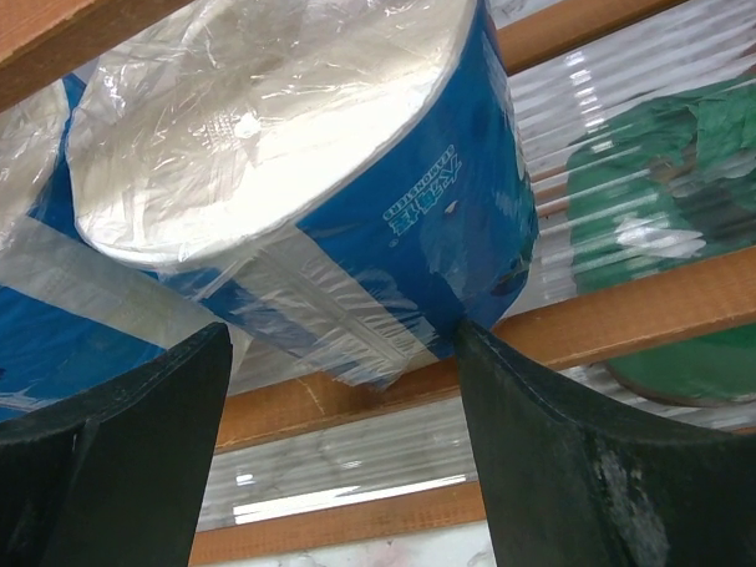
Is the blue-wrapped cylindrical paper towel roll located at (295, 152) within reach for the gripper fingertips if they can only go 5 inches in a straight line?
yep
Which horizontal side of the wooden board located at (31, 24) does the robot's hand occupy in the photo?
right
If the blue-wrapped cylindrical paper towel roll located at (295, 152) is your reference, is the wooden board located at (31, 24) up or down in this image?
up
